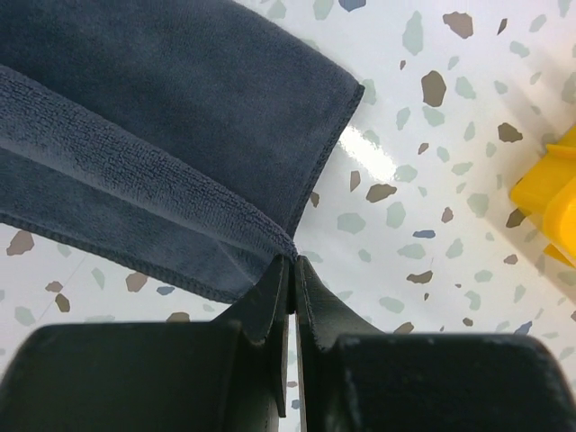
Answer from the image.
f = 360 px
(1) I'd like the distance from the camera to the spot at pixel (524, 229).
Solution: The depth is 25.5 centimetres.
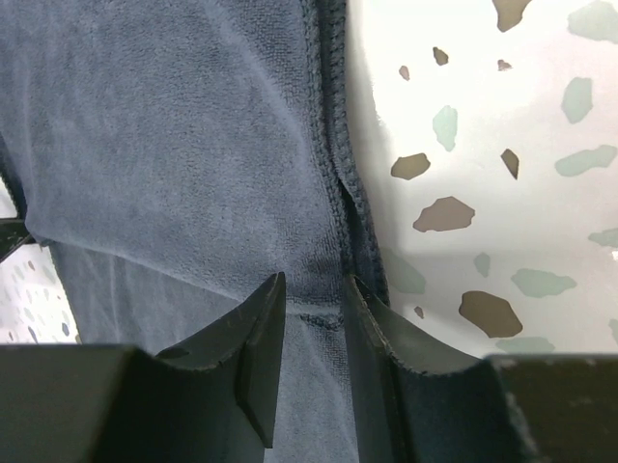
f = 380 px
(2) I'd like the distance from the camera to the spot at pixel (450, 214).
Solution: The depth is 12.9 centimetres.
